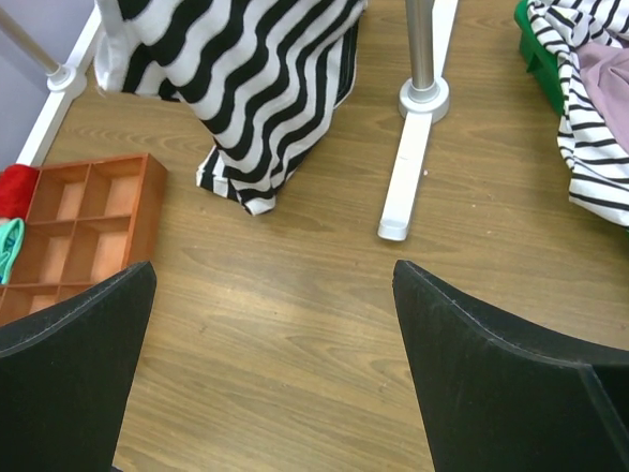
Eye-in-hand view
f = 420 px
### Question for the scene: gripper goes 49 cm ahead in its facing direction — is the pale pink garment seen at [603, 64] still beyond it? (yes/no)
No.

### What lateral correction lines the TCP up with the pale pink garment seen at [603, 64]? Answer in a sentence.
With respect to the gripper tips, the lateral displacement of the pale pink garment seen at [603, 64] is 311 mm right.

